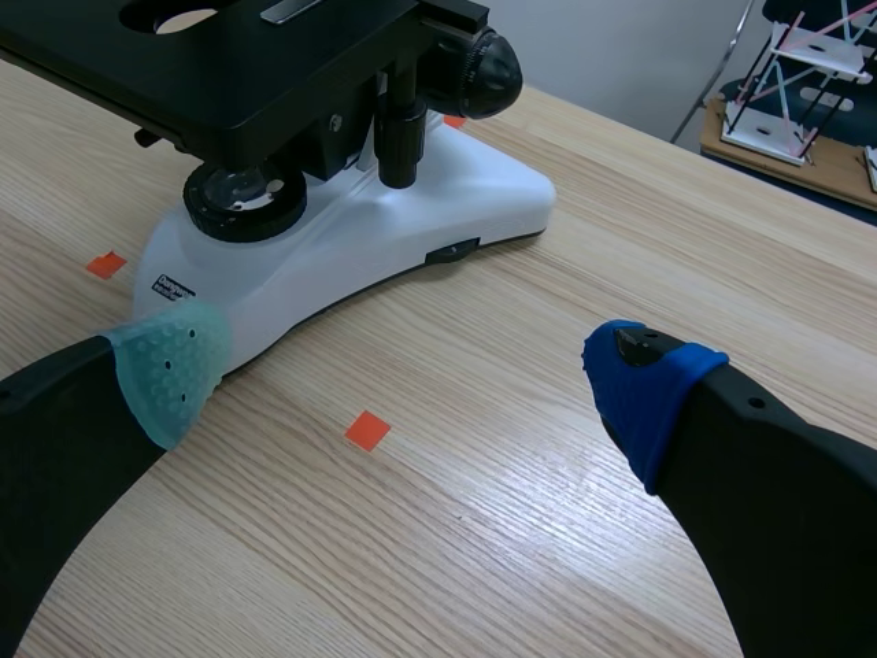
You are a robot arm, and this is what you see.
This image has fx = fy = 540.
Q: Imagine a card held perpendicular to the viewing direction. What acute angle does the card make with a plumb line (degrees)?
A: Roughly 54 deg
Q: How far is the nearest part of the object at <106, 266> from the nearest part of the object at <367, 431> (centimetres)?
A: Roughly 19.5 centimetres
